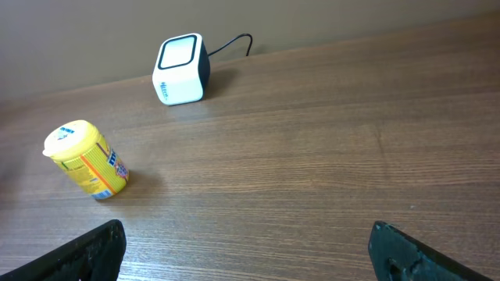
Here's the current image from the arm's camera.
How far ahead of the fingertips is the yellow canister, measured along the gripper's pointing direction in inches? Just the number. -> 6.8
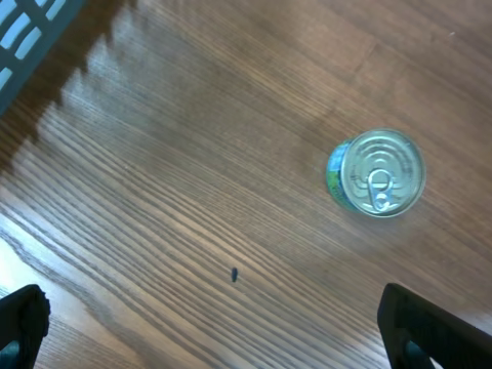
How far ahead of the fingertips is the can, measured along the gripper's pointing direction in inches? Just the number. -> 7.5
